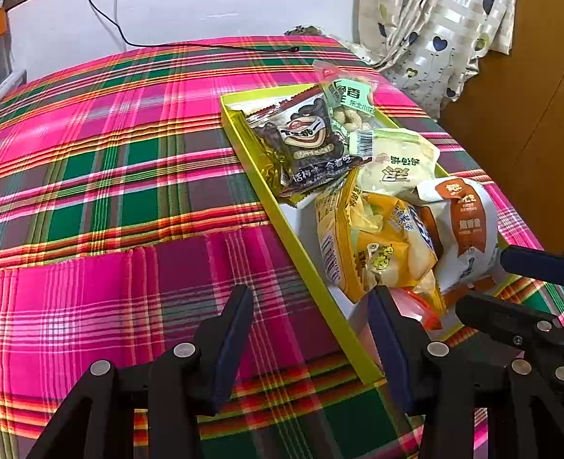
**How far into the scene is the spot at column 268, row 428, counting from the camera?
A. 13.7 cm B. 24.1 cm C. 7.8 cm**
A.

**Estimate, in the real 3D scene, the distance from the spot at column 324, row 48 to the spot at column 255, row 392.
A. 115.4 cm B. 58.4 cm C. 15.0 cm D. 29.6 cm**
B.

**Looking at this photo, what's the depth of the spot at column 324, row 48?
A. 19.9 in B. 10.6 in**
A.

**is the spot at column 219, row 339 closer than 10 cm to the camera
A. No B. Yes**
B.

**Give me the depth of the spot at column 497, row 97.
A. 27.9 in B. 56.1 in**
A.

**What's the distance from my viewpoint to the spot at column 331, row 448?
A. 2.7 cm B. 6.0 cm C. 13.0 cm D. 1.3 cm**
C.

